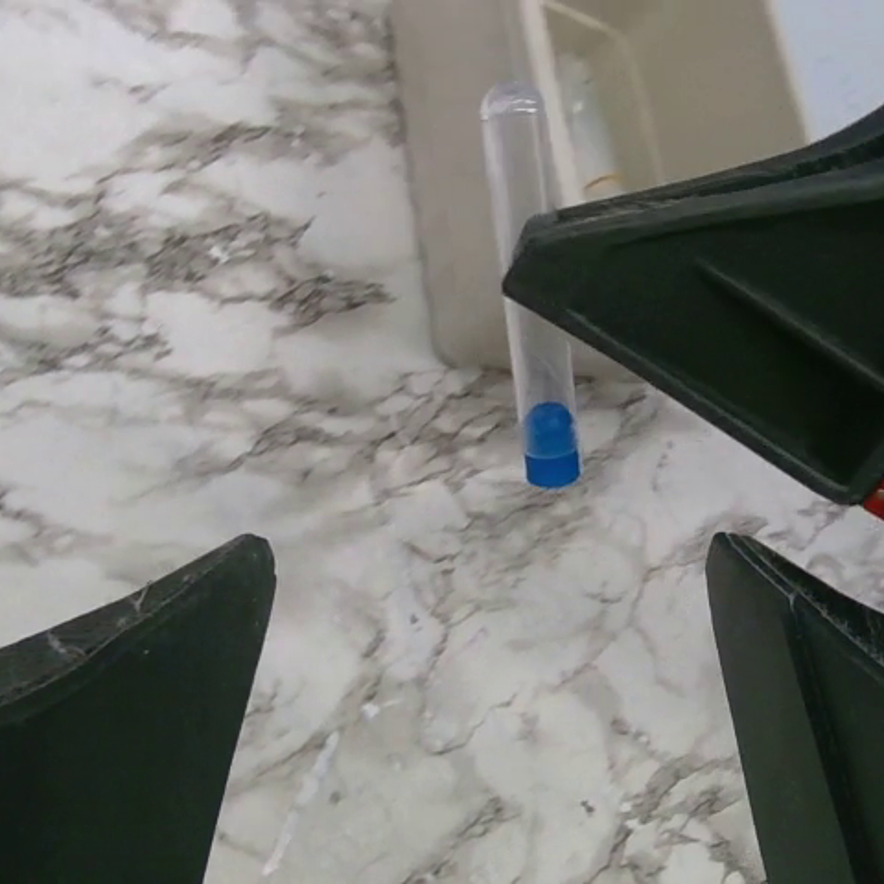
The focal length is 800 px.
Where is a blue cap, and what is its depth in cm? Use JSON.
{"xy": [549, 418], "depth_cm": 17.7}
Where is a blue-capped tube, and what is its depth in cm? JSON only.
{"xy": [511, 109], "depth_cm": 15.2}
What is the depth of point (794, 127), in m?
0.46
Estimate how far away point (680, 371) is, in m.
0.16
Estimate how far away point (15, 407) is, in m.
0.30
